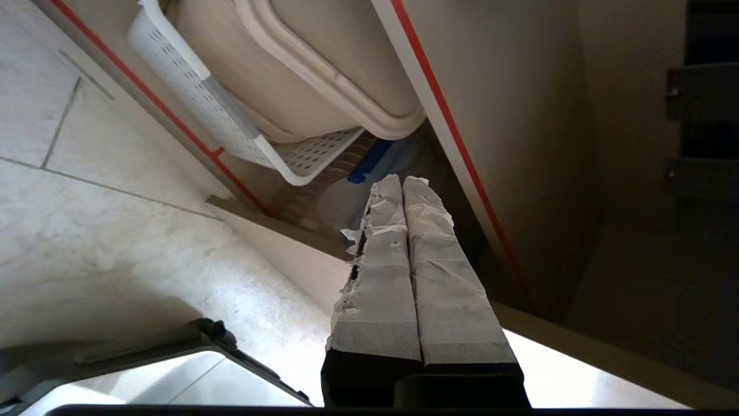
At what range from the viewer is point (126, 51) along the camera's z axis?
1.513 ft

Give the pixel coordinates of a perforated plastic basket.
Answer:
(202, 98)

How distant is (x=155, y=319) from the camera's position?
2.088 feet

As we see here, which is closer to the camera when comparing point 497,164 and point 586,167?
point 497,164

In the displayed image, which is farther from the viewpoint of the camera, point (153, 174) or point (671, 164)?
point (153, 174)

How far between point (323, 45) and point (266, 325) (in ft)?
2.107

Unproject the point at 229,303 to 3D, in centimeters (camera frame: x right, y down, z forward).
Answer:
(-27.6, 17.9, 72.8)

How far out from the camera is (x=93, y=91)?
1.726 feet

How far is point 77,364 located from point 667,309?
0.737m

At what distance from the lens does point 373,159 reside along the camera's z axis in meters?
0.551

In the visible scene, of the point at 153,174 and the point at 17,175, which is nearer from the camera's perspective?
the point at 17,175

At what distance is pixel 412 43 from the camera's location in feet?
0.833

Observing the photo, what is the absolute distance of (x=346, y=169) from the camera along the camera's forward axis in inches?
22.42

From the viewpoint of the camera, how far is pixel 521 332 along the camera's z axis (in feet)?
0.721

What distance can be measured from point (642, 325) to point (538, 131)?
0.333 m

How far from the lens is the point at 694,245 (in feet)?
1.791

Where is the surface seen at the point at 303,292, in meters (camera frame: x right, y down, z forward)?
(-0.151, 0.181, 0.843)

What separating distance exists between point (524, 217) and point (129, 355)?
1.560 feet
